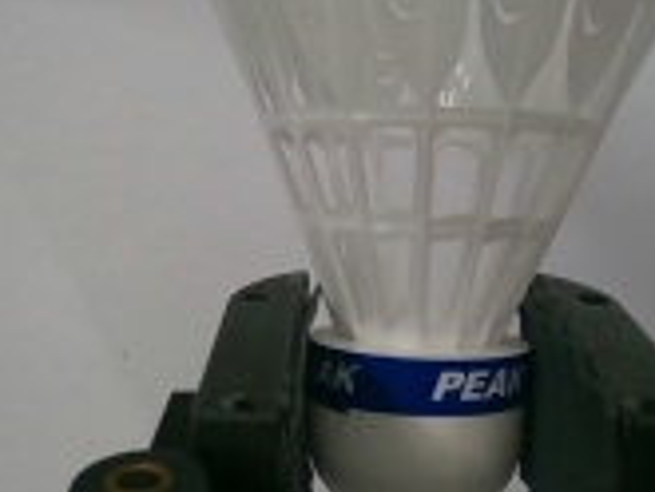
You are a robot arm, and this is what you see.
Prompt: Estimate the distance from the camera to the white shuttlecock seen at [422, 160]. Tell me briefly.
Response: I'd say 66 mm.

Prompt: Order pixel [61, 65] and pixel [351, 378] by distance to the camera: which is closest? Tell me briefly.
Response: That's pixel [351, 378].

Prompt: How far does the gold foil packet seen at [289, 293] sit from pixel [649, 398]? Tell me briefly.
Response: I can't see the gold foil packet here.

Prompt: At what distance from the camera does pixel [486, 228] appear? Tell me briefly.
Response: It's roughly 69 mm from the lens.

